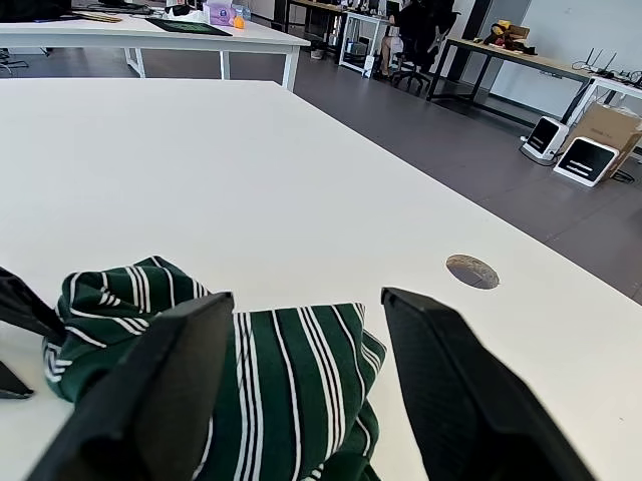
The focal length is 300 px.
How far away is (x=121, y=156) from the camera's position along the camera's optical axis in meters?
0.386

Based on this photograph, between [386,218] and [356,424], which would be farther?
[386,218]

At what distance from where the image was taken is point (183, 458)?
66 millimetres

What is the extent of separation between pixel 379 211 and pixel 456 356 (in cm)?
33.5

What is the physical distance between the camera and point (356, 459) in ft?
0.517

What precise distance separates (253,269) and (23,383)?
0.545 ft

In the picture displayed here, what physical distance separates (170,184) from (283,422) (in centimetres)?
31.1

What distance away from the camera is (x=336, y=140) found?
0.531 meters

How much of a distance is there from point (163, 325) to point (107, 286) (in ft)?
0.521

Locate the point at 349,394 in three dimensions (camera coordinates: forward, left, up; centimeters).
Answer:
(15.6, -1.6, -6.8)

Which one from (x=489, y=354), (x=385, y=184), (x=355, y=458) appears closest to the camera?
(x=489, y=354)

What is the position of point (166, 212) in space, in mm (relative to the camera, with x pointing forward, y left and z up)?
(319, 160, 50)

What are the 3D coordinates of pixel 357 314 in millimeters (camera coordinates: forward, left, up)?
(191, -24, -33)

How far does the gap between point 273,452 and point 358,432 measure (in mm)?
51

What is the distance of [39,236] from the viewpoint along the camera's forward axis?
26.8 centimetres

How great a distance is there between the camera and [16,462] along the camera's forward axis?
14.7cm

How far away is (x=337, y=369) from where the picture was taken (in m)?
0.164

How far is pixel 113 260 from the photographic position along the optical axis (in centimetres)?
26.0

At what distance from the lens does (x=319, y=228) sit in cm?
34.0

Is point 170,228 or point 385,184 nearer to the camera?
point 170,228

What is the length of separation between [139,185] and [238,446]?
315 millimetres

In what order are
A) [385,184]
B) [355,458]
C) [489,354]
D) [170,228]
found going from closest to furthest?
1. [489,354]
2. [355,458]
3. [170,228]
4. [385,184]

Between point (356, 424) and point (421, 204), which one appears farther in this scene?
point (421, 204)
